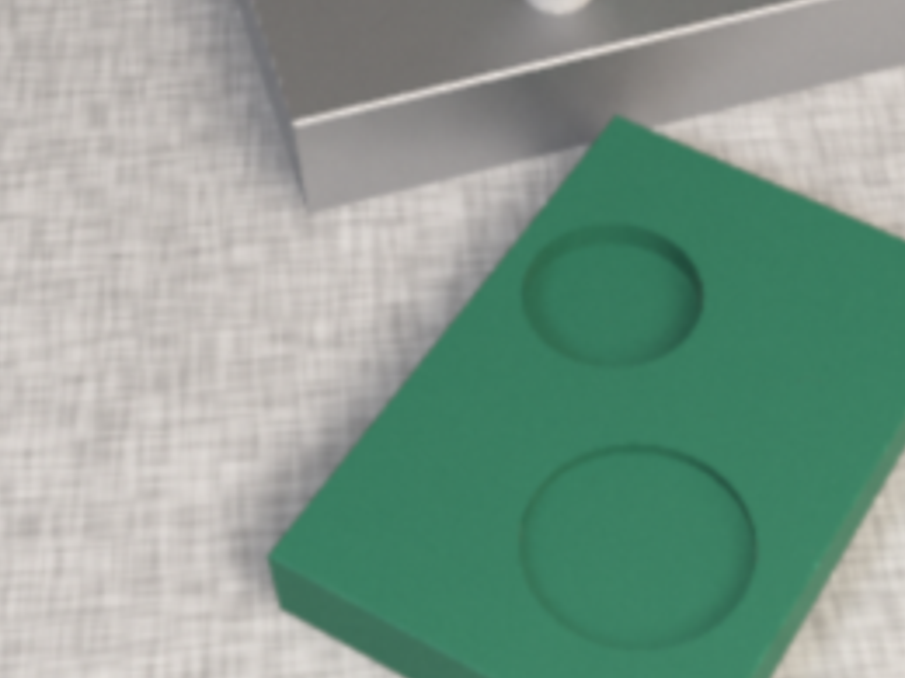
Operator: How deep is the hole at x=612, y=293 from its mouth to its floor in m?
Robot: 0.006 metres
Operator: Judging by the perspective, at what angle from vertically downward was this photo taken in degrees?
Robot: 37 degrees
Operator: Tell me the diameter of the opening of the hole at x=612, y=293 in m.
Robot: 0.035 metres
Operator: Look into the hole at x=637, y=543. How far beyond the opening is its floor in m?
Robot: 0.003 metres
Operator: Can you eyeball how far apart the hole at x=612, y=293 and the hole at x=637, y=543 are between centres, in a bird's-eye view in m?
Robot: 0.056 metres
